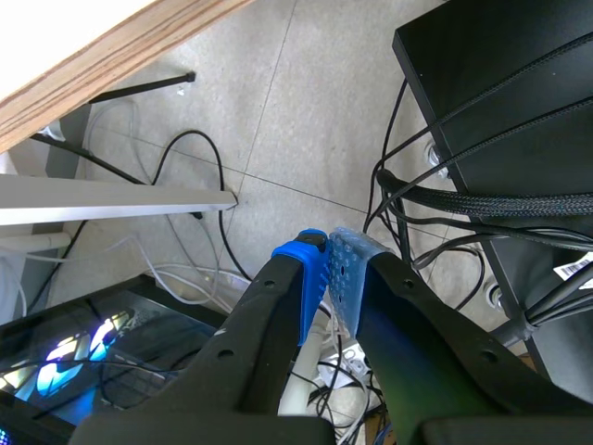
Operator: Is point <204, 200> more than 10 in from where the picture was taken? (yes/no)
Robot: yes
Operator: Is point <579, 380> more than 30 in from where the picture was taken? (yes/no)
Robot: no
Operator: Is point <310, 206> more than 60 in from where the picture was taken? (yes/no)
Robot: no
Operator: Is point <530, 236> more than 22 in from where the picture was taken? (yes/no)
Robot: no
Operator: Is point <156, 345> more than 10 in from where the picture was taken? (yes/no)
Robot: yes
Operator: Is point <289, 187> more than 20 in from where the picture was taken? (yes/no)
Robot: yes
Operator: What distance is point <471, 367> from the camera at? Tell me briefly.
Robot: 2.4 in.
